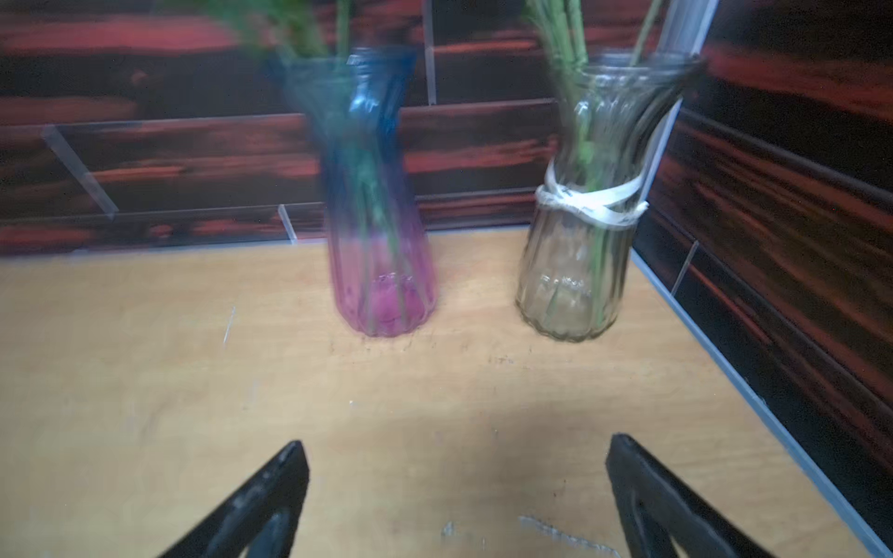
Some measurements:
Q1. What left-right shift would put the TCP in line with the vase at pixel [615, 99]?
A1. 10.4 centimeters to the right

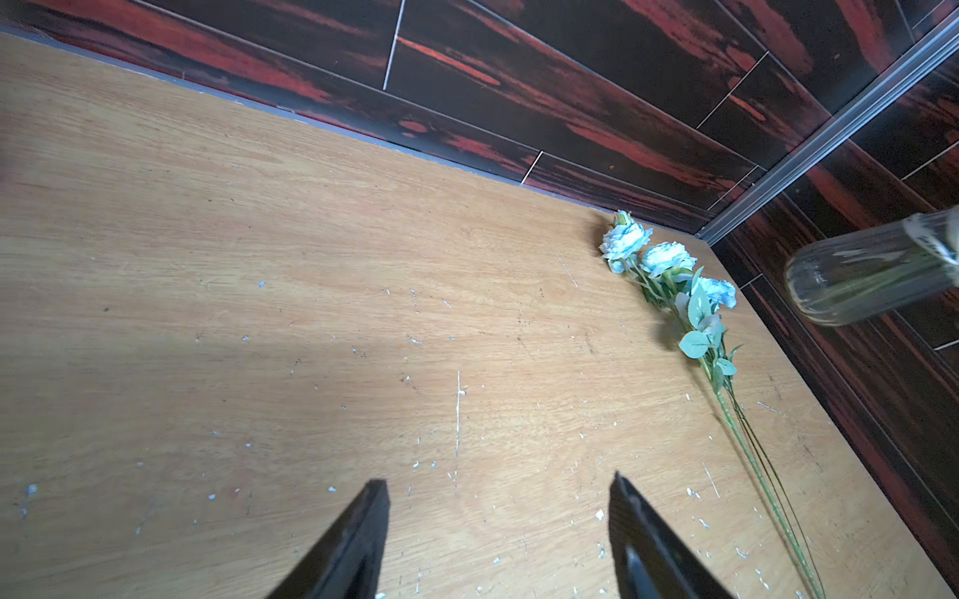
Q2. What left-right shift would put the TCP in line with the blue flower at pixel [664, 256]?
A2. 23.2 centimeters to the right

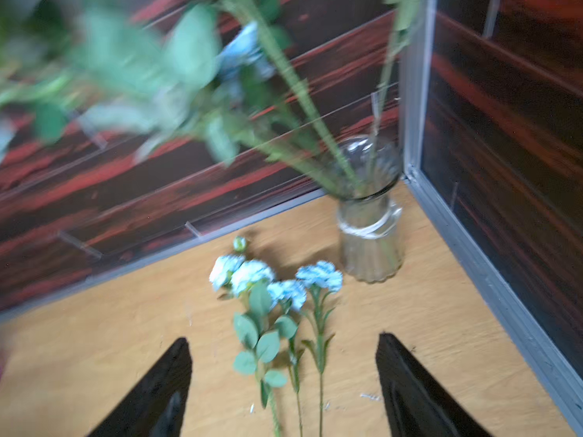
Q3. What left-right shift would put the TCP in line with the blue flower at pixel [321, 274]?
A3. 6.7 centimeters to the right

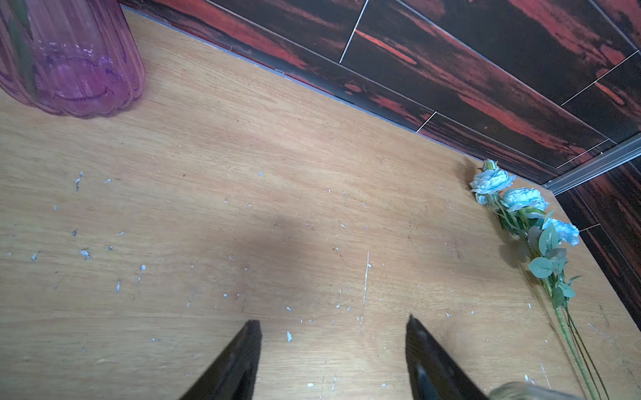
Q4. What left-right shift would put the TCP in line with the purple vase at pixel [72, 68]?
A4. 20.9 centimeters to the left

